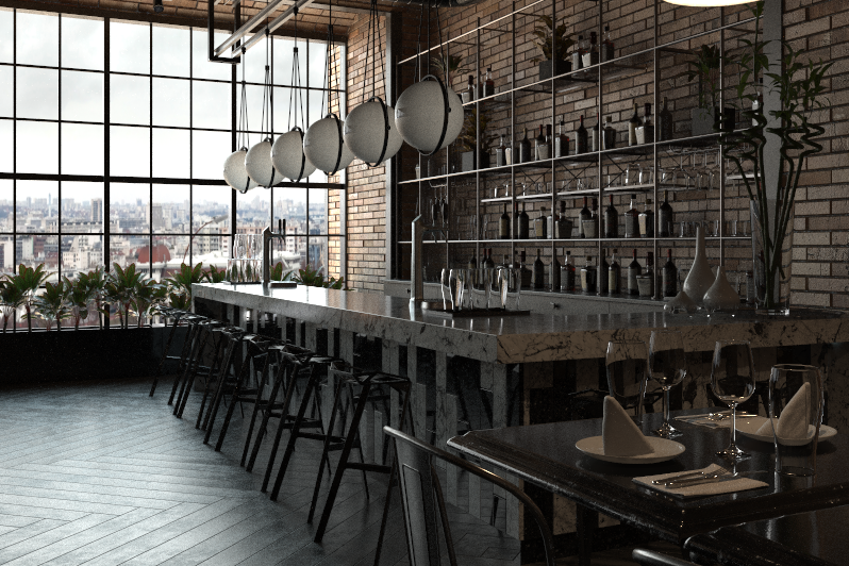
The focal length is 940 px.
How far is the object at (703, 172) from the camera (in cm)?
560.2
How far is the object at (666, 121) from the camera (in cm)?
579.8
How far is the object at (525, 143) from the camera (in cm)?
730.6
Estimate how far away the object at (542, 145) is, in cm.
709.4
